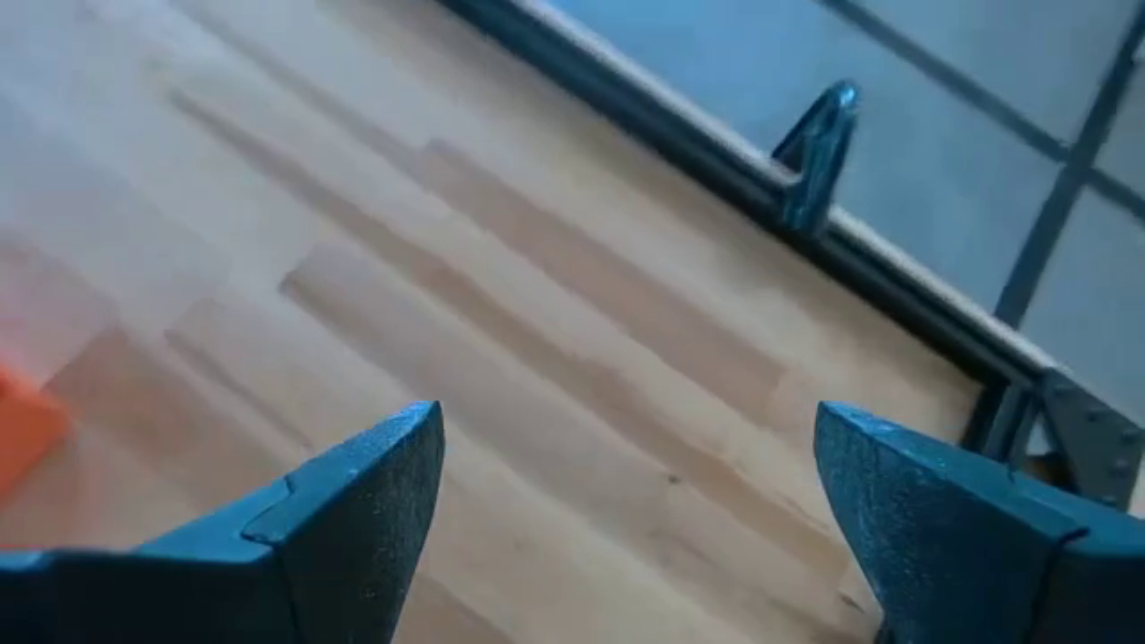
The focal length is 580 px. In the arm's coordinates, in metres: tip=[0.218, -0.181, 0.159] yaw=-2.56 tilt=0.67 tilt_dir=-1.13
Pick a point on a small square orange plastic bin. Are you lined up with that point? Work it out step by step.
Small square orange plastic bin: at (33, 417)
Going straight down, the gripper lands at: (562, 475)
Gap right in the image ≈ -0.204 m
Gap up in the image ≈ 0.017 m
Image right, in the arm's axes = (cos(yaw), sin(yaw)) = (cos(-2.56), sin(-2.56)) = (-0.836, -0.549)
Image up, in the arm's axes = (-sin(yaw), cos(yaw)) = (0.549, -0.836)
Move = gap right × image right + gap up × image up = -0.204 × (-0.836, -0.549) + 0.017 × (0.549, -0.836) = (0.180, 0.098) m
Goal = tip + move = (0.218, -0.181) + (0.180, 0.098) = (0.398, -0.083) m
Length of the move = √(0.180² + 0.098²) = 0.205 m
Lined up (within 0.02 m)? 0.205 ≥ 0.02, so no
